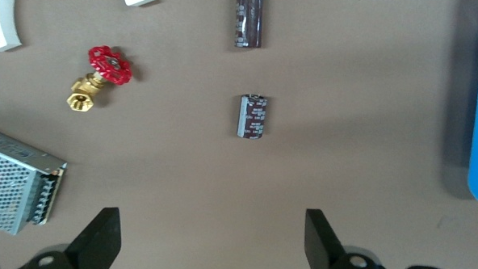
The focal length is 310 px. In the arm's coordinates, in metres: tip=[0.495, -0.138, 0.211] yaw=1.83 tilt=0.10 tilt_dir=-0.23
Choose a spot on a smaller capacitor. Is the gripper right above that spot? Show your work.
Smaller capacitor: pixel (252, 114)
Spot straight below the gripper: (232, 127)
Error right in the picture ≈ 0.025 m
Error up in the picture ≈ 0.022 m
Picture right, in the arm's axes = (cos(yaw), sin(yaw)) = (cos(1.83), sin(1.83)) = (-0.256, 0.967)
Picture up, in the arm's axes = (-sin(yaw), cos(yaw)) = (-0.967, -0.256)
Move = error right * picture right + error up * picture up = 0.025 * (-0.256, 0.967) + 0.022 * (-0.967, -0.256) = (-0.028, 0.019) m
New position = tip + move = (0.495, -0.138) + (-0.028, 0.019) = (0.467, -0.119) m
Distance to move = sqrt((-0.028)^2 + 0.019^2) = 0.034 m
Lined up (within 0.02 m)? 0.034 >= 0.02, so no
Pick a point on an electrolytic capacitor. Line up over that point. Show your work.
Electrolytic capacitor: pixel (249, 11)
Spot straight below the gripper: (232, 127)
Error right in the picture ≈ 0.022 m
Error up in the picture ≈ 0.132 m
Picture right, in the arm's axes = (cos(yaw), sin(yaw)) = (cos(1.83), sin(1.83)) = (-0.256, 0.967)
Picture up, in the arm's axes = (-sin(yaw), cos(yaw)) = (-0.967, -0.256)
Move = error right * picture right + error up * picture up = 0.022 * (-0.256, 0.967) + 0.132 * (-0.967, -0.256) = (-0.133, -0.013) m
New position = tip + move = (0.495, -0.138) + (-0.133, -0.013) = (0.362, -0.151) m
Distance to move = sqrt((-0.133)^2 + (-0.013)^2) = 0.134 m
Lined up already (within 0.02 m)? 0.134 >= 0.02, so no
